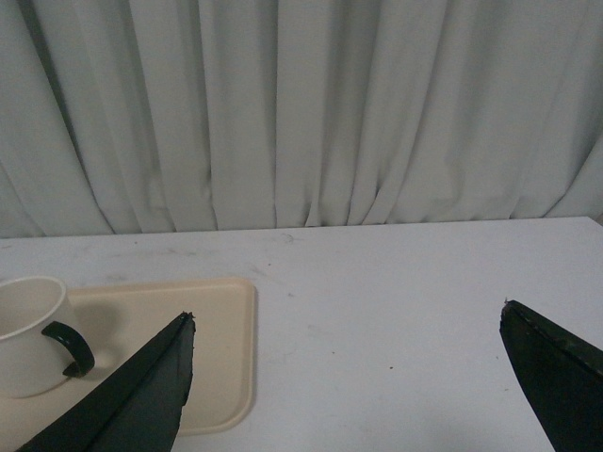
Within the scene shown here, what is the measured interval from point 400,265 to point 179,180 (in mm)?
352

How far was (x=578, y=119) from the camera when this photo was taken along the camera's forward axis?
1.827 feet

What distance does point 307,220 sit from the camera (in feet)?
2.081

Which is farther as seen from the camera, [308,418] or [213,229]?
[213,229]

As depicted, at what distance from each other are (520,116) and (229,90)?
0.412m

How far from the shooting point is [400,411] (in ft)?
1.159

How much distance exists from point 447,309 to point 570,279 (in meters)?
0.199

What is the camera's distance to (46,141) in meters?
0.514

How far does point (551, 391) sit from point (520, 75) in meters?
0.544

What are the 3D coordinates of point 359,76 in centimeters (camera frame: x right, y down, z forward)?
(7.7, -20.7, 50.3)

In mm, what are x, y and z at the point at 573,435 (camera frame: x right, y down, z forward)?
(55, 42, 76)

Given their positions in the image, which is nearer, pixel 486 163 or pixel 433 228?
pixel 486 163

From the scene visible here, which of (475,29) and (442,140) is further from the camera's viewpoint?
(442,140)

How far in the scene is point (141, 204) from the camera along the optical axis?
58.6 cm

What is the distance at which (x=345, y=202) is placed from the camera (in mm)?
615

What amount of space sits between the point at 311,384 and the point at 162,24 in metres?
0.436

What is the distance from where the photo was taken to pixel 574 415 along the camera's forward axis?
2.96 inches

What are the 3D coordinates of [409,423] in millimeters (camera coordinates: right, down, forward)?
(99, 178, 344)

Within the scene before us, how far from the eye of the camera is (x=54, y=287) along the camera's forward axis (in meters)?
0.397

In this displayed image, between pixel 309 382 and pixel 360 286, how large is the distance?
6.63 inches

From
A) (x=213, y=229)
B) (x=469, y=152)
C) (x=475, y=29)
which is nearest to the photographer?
(x=475, y=29)

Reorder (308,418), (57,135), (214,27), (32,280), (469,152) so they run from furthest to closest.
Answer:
(469,152), (57,135), (214,27), (32,280), (308,418)

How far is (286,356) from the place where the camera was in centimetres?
41.2
